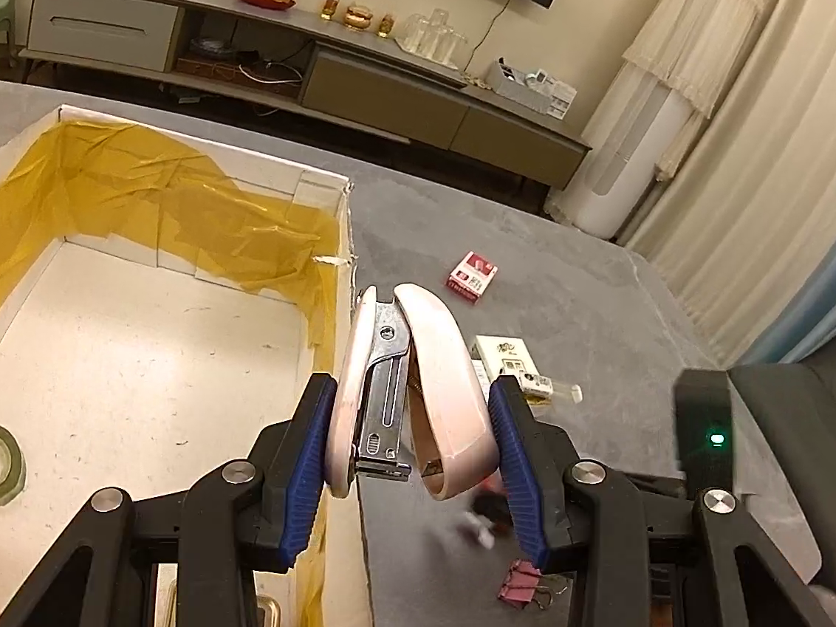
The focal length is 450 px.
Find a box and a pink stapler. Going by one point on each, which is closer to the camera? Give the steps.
Box: pixel (127, 295), depth ≈ 27.3 cm
Pink stapler: pixel (406, 348), depth ≈ 11.1 cm
Depths: 11.1 < 27.3
Closer: pink stapler
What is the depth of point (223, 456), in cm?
22.4
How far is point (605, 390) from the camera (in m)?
0.42
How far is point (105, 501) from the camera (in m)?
0.06
